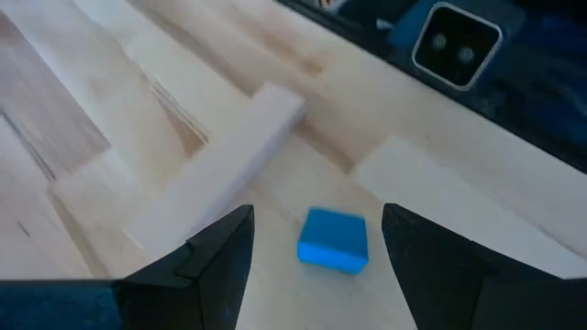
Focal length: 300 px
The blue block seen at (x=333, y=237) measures 2.9 cm across.
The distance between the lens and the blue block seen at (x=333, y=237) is 13.3 cm.
